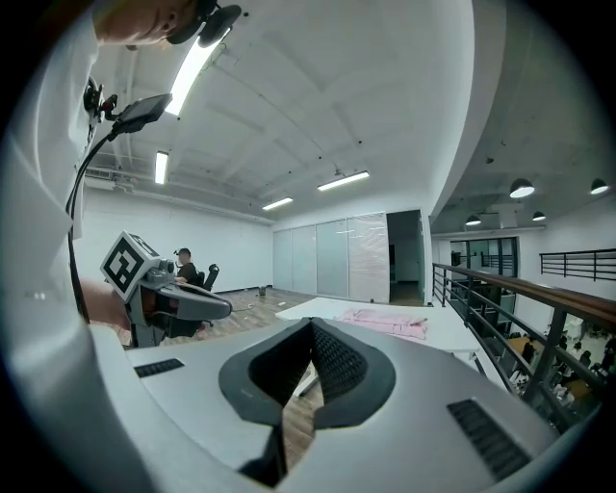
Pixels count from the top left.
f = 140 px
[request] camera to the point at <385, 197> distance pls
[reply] About 276.7 centimetres.
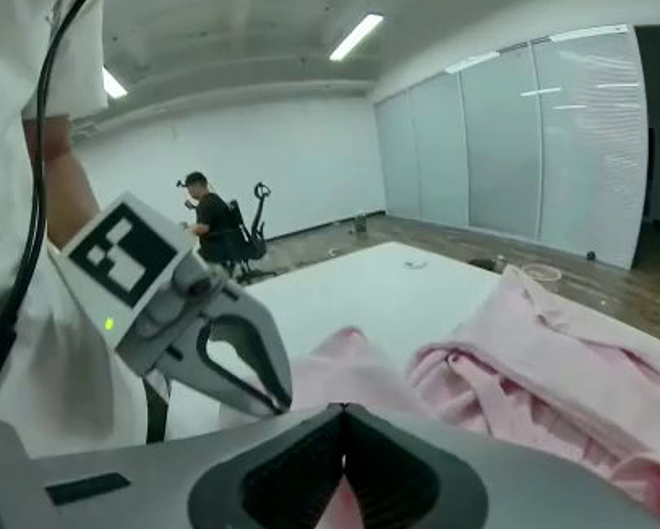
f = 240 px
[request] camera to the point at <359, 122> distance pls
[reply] About 424.6 centimetres.
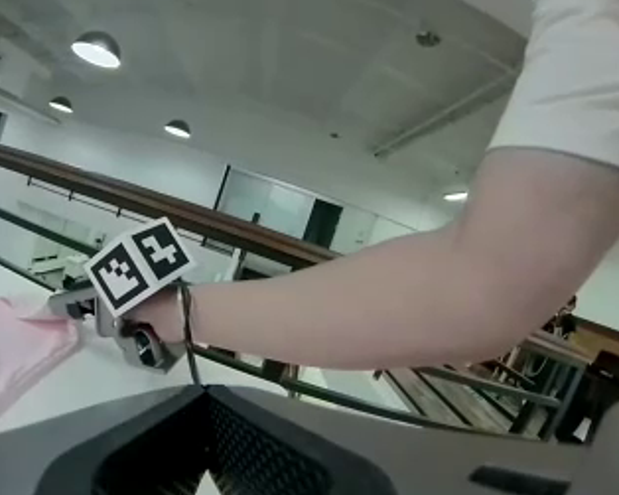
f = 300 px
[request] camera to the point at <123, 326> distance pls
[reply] About 28.2 centimetres.
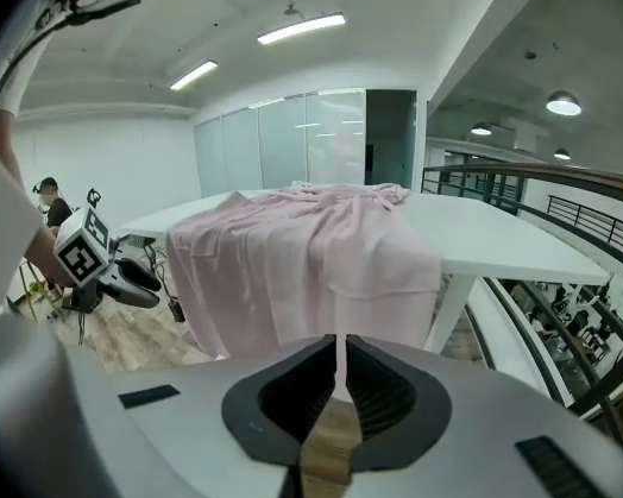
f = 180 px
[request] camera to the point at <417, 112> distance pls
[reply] About 201.4 centimetres.
